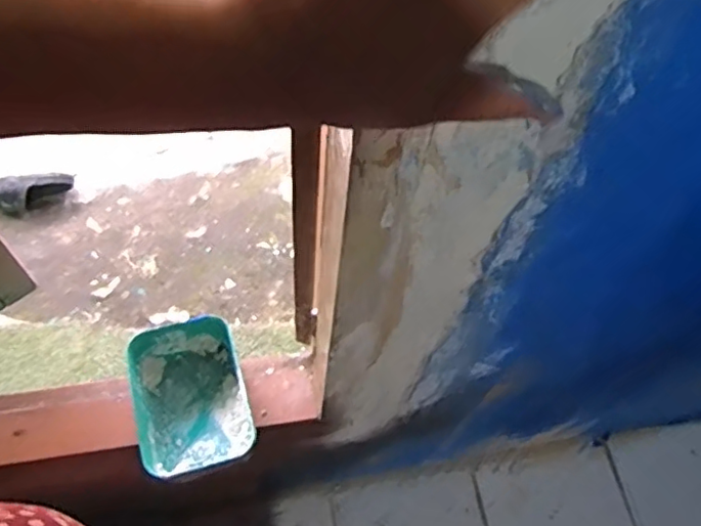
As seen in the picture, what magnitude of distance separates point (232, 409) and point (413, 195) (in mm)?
563

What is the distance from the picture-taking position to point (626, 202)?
0.463m

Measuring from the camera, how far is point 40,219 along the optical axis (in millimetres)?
1605

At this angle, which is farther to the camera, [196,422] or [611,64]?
[196,422]

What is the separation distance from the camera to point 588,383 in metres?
0.941

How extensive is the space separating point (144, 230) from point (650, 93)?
1.437 meters

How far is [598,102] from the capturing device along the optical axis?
0.352 meters

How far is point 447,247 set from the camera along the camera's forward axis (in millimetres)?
483

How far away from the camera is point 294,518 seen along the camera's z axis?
1.286 metres

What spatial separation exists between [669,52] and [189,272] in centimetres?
133.5

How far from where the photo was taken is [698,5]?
0.304 metres

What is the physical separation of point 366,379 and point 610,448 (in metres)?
0.950

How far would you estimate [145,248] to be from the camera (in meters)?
1.575

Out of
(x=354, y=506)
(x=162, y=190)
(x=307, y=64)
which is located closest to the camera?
(x=307, y=64)

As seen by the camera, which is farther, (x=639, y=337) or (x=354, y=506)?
(x=354, y=506)

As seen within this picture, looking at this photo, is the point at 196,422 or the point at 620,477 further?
the point at 620,477

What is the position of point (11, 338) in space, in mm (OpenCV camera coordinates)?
(-782, 173, 1417)

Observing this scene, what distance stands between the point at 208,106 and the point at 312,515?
119.1 cm

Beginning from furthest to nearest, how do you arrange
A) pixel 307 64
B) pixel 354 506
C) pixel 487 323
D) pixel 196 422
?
pixel 354 506 → pixel 196 422 → pixel 487 323 → pixel 307 64

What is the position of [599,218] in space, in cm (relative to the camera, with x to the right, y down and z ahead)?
(19.0, -3.4, 48.0)

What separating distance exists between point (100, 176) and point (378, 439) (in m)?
1.100

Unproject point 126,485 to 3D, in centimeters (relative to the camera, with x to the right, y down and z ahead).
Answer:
(-35.8, 35.5, 98.5)

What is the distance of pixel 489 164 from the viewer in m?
0.389
